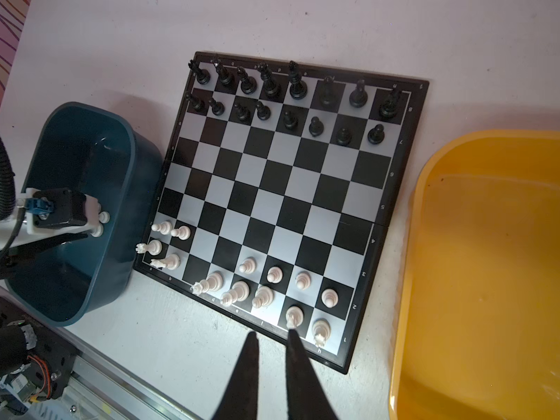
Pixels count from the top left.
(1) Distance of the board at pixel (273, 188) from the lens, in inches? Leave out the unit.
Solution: 10.5
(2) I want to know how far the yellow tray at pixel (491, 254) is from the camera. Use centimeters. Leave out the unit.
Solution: 22.8
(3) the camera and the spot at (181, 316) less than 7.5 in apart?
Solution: no
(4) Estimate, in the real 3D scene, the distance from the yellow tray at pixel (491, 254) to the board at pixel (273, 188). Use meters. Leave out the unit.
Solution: 0.216
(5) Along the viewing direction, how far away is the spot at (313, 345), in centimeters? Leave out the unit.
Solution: 24.4
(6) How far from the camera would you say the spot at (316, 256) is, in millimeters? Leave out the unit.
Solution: 250
